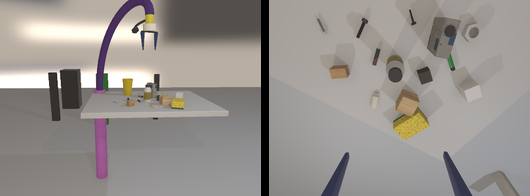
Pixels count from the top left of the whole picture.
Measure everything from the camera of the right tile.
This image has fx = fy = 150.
Input: Determine whether the gripper is lined up with the box at pixel <439, 38> to a tolerance of 5 centimetres.
Output: No.
Input: Report the bolt at pixel <412, 18>'s offset above or below the gripper's aim line in the gripper's own frame. (Unit: cm) No need to be exact. Number only. Count up as positive.
Output: 11
Input: how far left-right is the cube at pixel <425, 75> relative to the hand
(Unit: cm) No need to be exact. Number only. Use signs: + is right.
Output: 7
